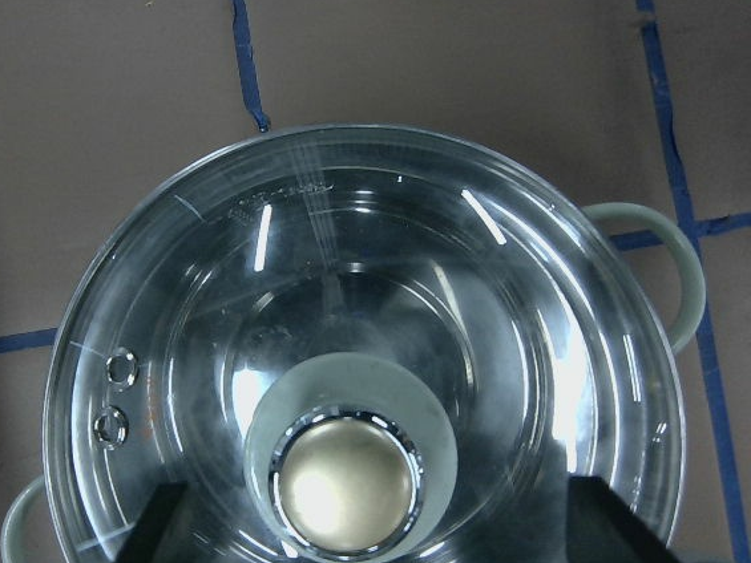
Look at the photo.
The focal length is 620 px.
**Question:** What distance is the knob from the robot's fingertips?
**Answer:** 14 millimeters

